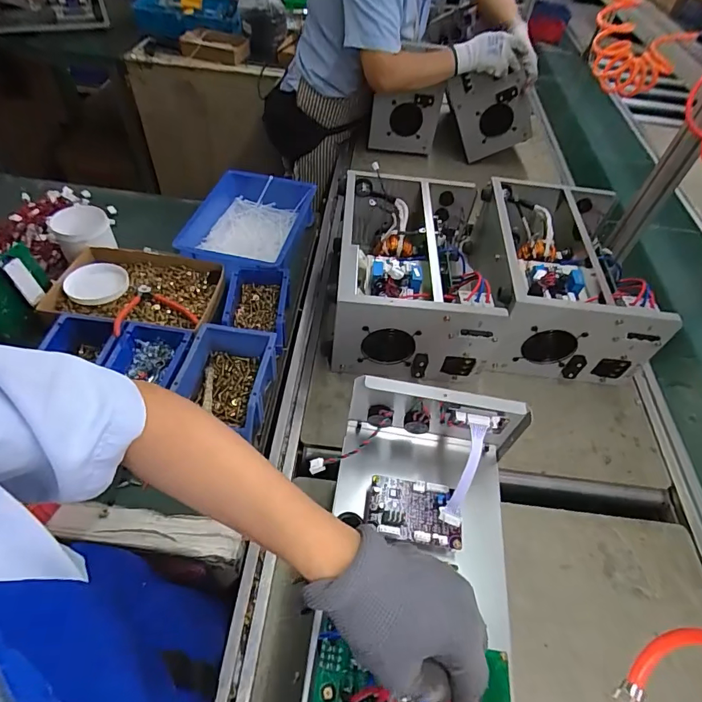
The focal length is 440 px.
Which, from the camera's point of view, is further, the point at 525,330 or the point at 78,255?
the point at 78,255

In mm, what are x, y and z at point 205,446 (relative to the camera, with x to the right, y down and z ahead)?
(-102, 67, 309)

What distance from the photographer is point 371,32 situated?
1038 millimetres

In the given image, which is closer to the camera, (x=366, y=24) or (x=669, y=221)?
(x=366, y=24)

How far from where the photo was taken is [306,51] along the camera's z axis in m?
1.138

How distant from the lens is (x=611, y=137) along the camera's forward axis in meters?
1.357

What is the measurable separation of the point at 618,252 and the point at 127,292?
3.247ft

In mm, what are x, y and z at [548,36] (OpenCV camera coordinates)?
(965, -1536, 2150)

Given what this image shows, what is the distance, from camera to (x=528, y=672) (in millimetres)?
554

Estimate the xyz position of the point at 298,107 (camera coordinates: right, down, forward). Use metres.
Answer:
(-0.143, -0.665, 1.203)

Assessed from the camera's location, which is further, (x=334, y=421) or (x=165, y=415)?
(x=334, y=421)

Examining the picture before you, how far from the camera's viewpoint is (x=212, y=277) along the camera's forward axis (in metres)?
0.812

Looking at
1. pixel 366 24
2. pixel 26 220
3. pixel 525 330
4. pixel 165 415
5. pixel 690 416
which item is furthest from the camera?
pixel 366 24

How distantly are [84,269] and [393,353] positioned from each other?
0.585 metres

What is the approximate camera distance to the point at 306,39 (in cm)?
114.5

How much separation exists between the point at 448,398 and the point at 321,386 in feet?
1.196

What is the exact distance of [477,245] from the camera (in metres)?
1.002

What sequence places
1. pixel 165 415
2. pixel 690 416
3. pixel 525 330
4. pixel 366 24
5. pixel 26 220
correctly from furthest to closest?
pixel 366 24 > pixel 26 220 > pixel 690 416 > pixel 525 330 > pixel 165 415

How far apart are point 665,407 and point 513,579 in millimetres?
471

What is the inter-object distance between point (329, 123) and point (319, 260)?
50.4 centimetres

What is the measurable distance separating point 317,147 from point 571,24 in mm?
1551

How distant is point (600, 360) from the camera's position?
29.99 inches

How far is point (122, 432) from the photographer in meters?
0.306
